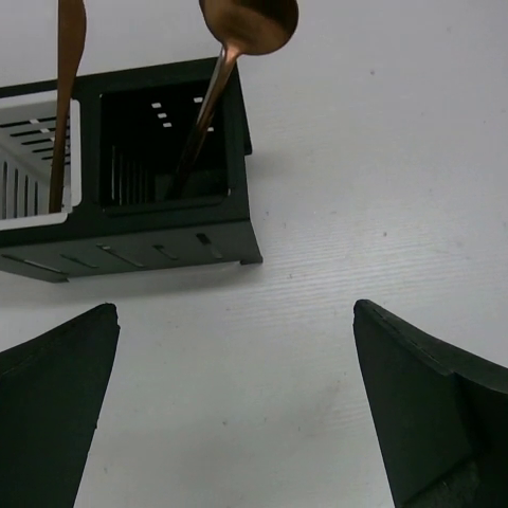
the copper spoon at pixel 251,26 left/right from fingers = right 0.7 centimeters
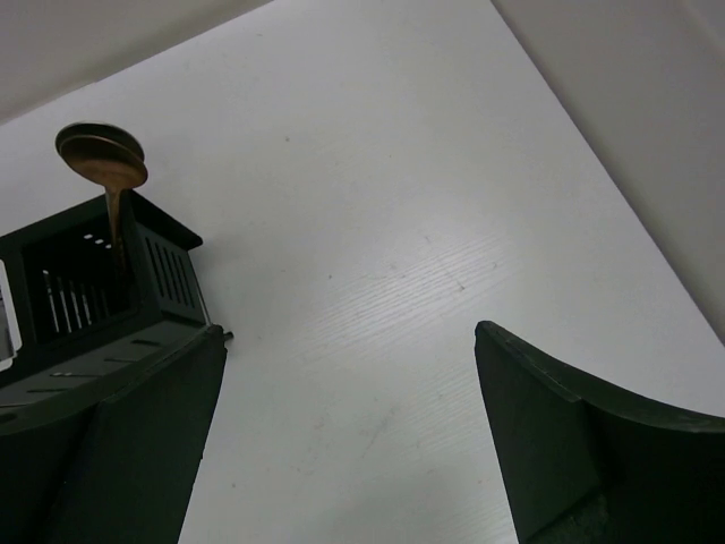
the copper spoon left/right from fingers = left 15.2 centimeters
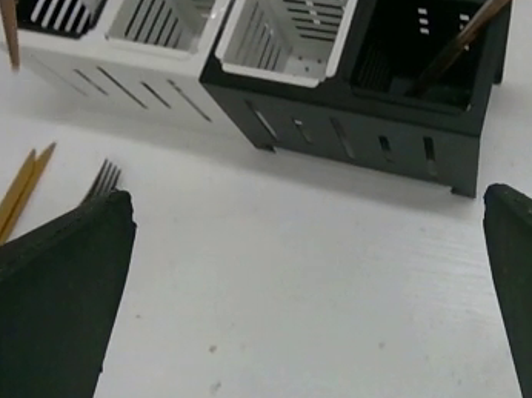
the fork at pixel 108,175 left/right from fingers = left 19.0 centimeters
